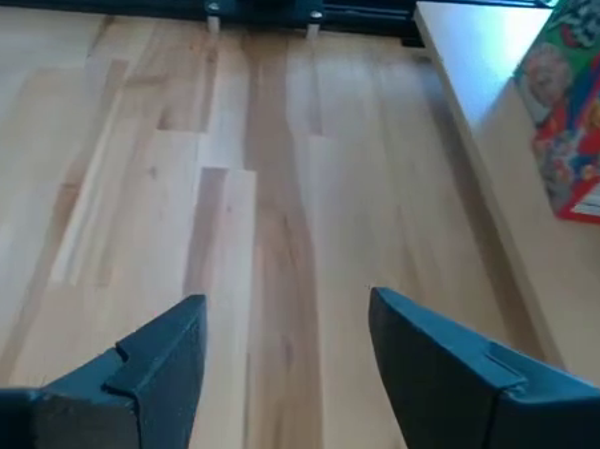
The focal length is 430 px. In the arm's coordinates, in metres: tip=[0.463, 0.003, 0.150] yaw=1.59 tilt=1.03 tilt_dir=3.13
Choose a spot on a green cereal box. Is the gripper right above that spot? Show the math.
Green cereal box: pixel (590, 13)
Where the gripper would land: (254, 445)
Error right in the image ≈ 0.215 m
Error up in the image ≈ 0.233 m
Image right, in the arm's axes = (cos(yaw), sin(yaw)) = (cos(1.59), sin(1.59)) = (-0.019, 1.000)
Image up, in the arm's axes = (-sin(yaw), cos(yaw)) = (-1.000, -0.019)
Move = error right × image right + error up × image up = 0.215 × (-0.019, 1.000) + 0.233 × (-1.000, -0.019) = (-0.237, 0.211) m
New position = tip + move = (0.463, 0.003) + (-0.237, 0.211) = (0.226, 0.214) m
Distance to move = √((-0.237)² + 0.211²) = 0.317 m
Lined up (within 0.02 m)? 0.317 ≥ 0.02, so no
